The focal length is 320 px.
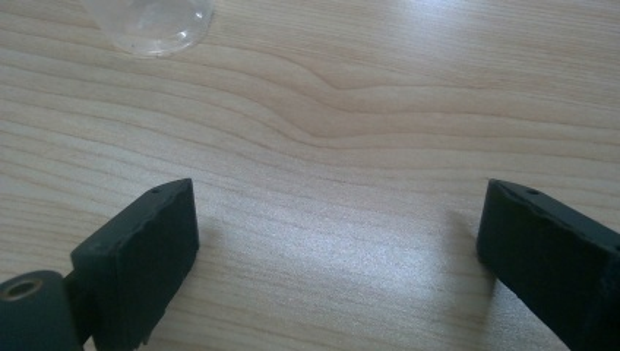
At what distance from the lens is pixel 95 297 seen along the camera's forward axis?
0.186 ft

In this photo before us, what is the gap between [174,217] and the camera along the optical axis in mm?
75

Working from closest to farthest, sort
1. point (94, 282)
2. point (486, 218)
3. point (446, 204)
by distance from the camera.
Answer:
point (94, 282) → point (486, 218) → point (446, 204)

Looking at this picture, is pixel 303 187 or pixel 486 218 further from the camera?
pixel 303 187

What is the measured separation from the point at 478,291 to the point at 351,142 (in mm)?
63

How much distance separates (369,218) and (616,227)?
0.082 m

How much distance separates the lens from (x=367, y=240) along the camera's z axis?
10.1 centimetres

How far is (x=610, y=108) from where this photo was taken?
12.6cm

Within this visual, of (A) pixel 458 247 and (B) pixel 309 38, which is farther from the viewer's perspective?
(B) pixel 309 38

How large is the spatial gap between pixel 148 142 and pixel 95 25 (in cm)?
7.6

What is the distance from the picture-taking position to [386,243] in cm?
10.1

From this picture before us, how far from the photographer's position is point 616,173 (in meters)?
0.113

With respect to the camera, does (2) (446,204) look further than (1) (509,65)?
No

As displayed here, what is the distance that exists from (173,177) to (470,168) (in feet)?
0.346

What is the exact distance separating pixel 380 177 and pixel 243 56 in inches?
3.14

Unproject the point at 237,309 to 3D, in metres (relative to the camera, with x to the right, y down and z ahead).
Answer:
(-0.021, 0.039, 0.092)

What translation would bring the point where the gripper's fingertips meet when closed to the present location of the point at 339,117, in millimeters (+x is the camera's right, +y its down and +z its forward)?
(3, -29, 11)

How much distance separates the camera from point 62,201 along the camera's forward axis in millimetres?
107

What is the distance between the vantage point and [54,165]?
11.3cm

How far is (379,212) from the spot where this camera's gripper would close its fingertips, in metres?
0.017

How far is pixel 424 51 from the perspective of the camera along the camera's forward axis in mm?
140

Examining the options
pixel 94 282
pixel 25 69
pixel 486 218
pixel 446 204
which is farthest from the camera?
pixel 25 69

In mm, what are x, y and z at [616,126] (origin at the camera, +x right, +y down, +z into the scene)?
(118, -19, 122)

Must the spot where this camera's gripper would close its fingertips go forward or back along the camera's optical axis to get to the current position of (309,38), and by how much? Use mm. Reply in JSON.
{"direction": "forward", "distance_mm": 31}

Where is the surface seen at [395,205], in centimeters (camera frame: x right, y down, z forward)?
(2.9, 1.0, 10.7)

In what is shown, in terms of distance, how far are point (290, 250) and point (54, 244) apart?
2.95 inches

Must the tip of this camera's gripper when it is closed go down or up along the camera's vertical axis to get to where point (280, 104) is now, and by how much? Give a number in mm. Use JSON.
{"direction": "up", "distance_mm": 34}
